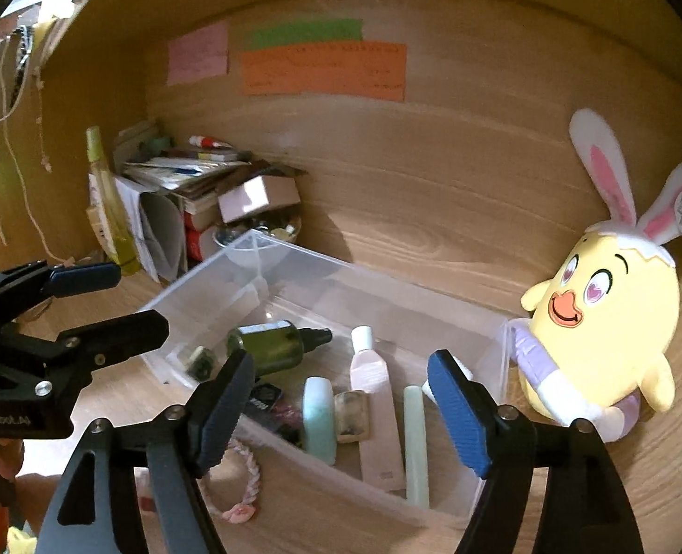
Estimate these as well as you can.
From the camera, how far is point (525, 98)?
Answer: 18.8cm
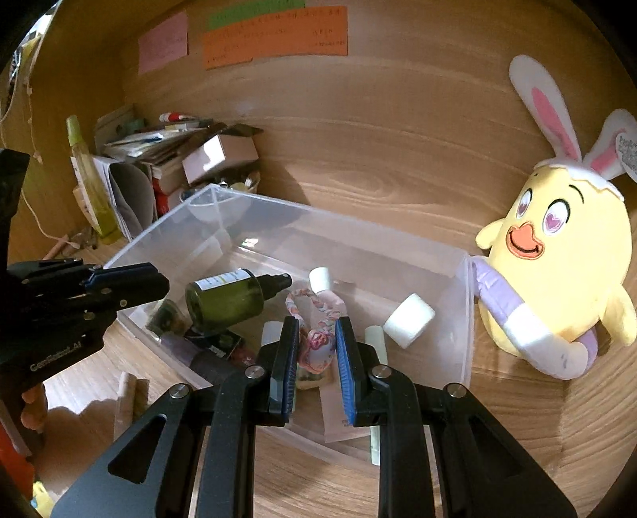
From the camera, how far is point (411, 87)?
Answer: 18.5cm
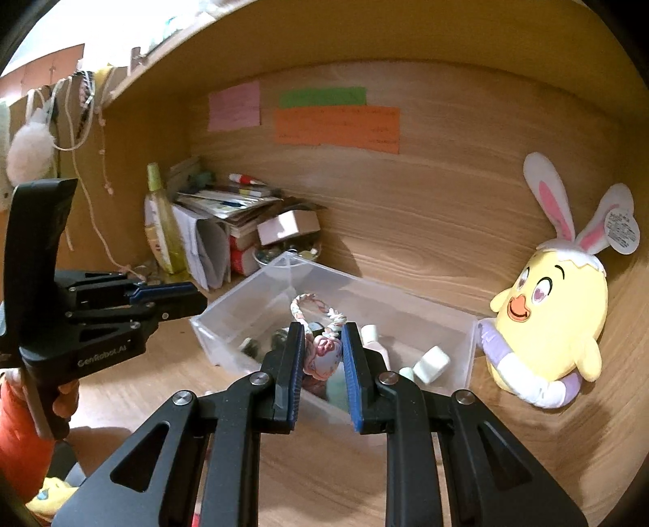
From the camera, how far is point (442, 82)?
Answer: 21.5cm
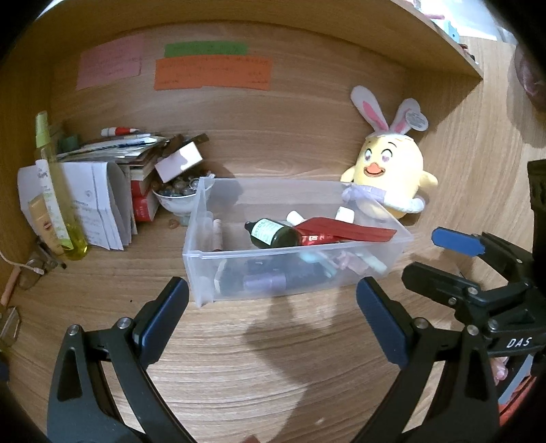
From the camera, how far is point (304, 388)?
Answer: 13.8cm
